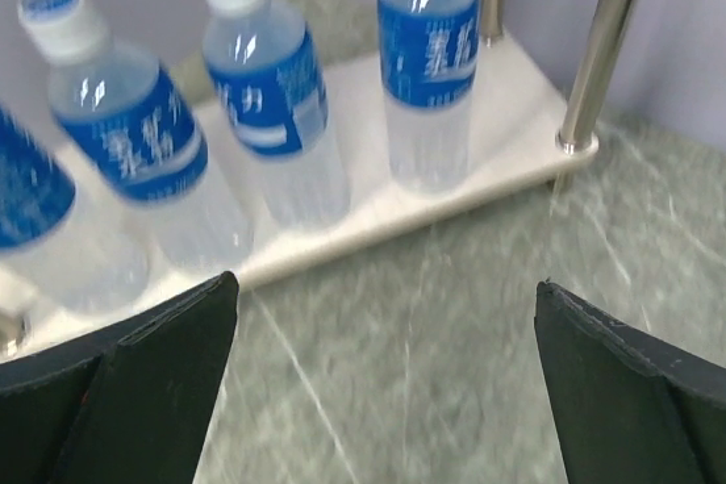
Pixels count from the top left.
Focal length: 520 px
Q1. Considering only the image, should the bottle at (263, 67) be slid left or right to align with the gripper?
A1. right

Q2. The bottle at (263, 67) is the destination. Which way should the white cap at (63, 25) be pushed: left or right?
A2. right

